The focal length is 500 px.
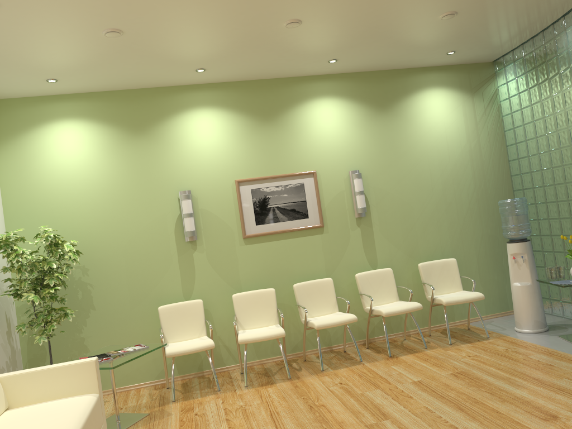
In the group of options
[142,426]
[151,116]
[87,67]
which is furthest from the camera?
[151,116]

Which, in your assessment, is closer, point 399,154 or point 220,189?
point 220,189

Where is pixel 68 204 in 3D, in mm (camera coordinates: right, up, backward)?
(-2395, 108, -5453)

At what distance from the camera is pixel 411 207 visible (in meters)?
6.28

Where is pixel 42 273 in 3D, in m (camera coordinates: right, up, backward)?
(-2.34, -0.57, -4.77)

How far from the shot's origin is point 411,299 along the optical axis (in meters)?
6.22

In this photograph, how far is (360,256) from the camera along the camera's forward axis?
6108mm

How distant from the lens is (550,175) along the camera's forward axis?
585 centimetres

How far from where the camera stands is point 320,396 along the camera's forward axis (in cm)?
445

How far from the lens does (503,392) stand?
3950 mm

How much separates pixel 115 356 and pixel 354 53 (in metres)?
3.97

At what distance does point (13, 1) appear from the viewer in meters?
3.42

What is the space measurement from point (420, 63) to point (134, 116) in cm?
356

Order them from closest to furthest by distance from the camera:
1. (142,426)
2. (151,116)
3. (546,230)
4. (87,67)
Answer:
(142,426) → (87,67) → (151,116) → (546,230)

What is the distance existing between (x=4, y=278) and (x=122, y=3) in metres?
3.14

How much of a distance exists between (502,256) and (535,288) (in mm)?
1034

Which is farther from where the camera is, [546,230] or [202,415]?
[546,230]

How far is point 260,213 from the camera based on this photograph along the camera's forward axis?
231 inches

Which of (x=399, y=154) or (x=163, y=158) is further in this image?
(x=399, y=154)

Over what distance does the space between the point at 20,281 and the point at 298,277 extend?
9.62 ft

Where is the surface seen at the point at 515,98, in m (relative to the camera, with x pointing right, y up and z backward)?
(2.92, 1.48, -6.29)

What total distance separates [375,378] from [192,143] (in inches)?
128

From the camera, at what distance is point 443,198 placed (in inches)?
251
